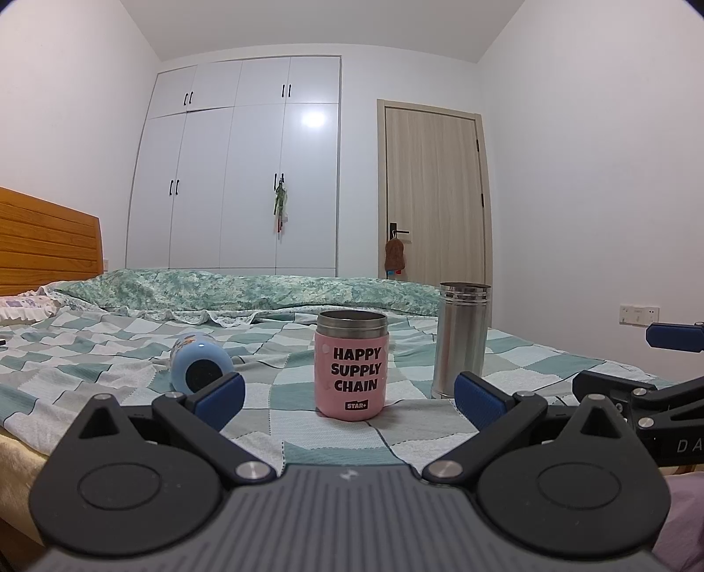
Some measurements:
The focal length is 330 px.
Query: Which one is farther, camera-wise: the surface at (358, 395) or the surface at (188, 156)?
Result: the surface at (188, 156)
Query: Which one is farther, camera-wise: the surface at (504, 356) or the surface at (322, 292)?
Result: the surface at (322, 292)
Query: Depth to the surface at (190, 291), please.
Result: approx. 4.0 ft
Query: How much distance separates the camera from the surface at (586, 174)?
Result: approx. 4.5 ft
Query: From where this photo was taken, how far away is the surface at (571, 120)?
Result: approx. 4.5 ft
Query: In three-dimensional space, how far apart are the surface at (571, 120) and the surface at (322, 292)?
Result: approx. 5.6 ft
